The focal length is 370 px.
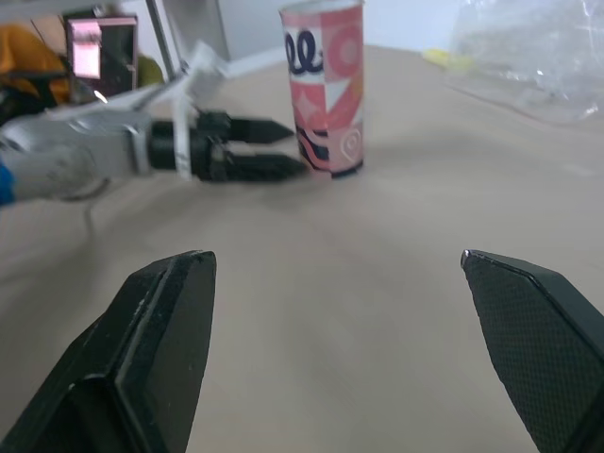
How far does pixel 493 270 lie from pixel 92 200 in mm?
378

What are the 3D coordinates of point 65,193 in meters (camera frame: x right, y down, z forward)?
(-0.198, -0.029, 0.304)

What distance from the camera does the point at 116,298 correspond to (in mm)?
66

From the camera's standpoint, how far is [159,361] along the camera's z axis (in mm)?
59

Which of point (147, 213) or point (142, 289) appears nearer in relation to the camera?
point (142, 289)

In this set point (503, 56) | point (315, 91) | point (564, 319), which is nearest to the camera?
point (564, 319)

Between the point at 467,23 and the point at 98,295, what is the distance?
1.968ft

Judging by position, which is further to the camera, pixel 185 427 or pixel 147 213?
pixel 147 213

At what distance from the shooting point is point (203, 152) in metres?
0.323

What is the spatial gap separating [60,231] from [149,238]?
0.297ft

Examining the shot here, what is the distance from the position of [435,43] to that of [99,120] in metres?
0.561

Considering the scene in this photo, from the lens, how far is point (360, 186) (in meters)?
0.339

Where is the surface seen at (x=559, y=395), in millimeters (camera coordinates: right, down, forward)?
(45, 30, 65)

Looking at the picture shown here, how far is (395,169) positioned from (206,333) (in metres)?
0.305

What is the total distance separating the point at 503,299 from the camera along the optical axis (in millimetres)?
82

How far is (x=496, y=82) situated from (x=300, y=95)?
314 millimetres

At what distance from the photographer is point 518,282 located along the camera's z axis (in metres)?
0.076

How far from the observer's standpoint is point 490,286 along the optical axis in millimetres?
88

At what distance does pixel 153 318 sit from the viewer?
62 mm

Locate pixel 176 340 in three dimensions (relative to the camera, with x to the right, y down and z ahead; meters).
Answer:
(-0.023, 0.020, 0.066)

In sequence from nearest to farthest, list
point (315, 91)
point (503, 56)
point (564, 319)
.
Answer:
point (564, 319), point (315, 91), point (503, 56)

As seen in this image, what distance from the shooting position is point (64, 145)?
0.296 meters

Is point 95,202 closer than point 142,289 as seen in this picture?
No
